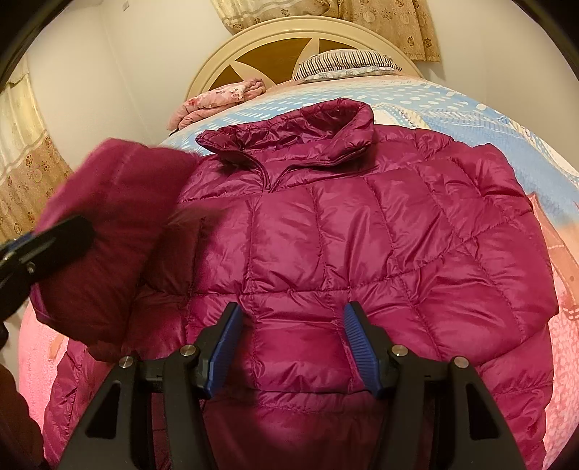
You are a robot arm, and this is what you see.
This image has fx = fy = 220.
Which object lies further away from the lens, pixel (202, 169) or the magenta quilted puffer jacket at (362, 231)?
pixel (202, 169)
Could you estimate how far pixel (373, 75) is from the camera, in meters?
approx. 0.817 meters
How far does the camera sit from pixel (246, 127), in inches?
approx. 10.7 inches
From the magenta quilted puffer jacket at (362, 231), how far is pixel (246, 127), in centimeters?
approx. 24.0 centimeters
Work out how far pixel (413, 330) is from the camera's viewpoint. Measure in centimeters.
approx. 8.8 centimeters
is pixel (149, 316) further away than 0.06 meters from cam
yes
